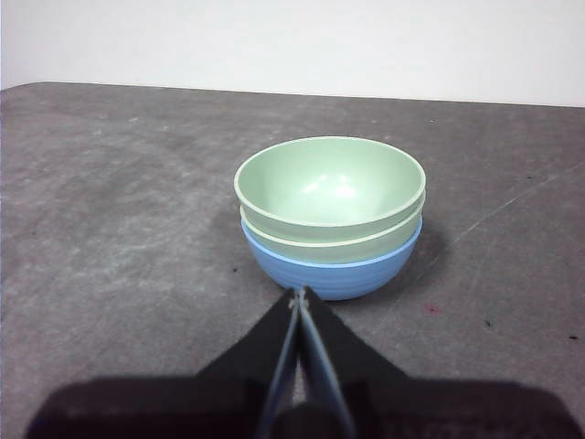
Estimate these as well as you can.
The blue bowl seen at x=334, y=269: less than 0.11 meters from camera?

nope

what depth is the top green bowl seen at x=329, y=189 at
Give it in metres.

0.369 meters

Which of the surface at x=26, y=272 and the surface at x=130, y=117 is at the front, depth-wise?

the surface at x=26, y=272

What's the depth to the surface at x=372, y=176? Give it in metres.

0.347 meters

